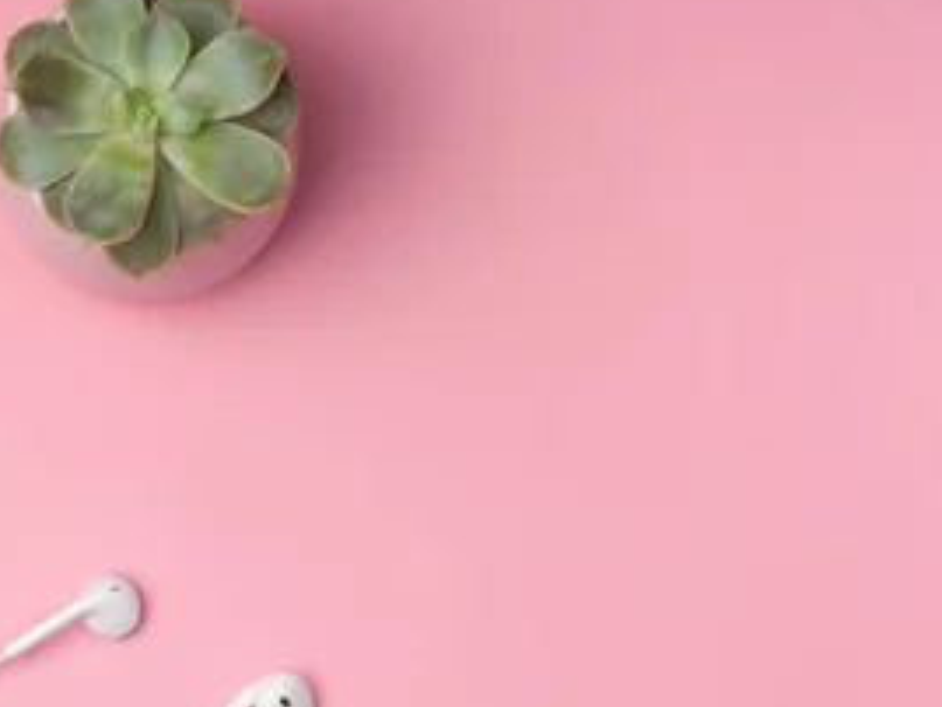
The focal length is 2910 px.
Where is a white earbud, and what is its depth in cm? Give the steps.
Location: (92, 610)
Edges: (1, 652), (138, 593)
Span in the image = sqrt((138 - 1)**2 + (652 - 593)**2) = 149 px
Real span ~ 3.7 cm
Distance from the camera = focal length * real span / span in the image = 2910 * 3.7 / 149 = 72.3 cm
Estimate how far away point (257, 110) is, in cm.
68.4
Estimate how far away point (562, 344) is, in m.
0.75
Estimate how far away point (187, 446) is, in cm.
74.5
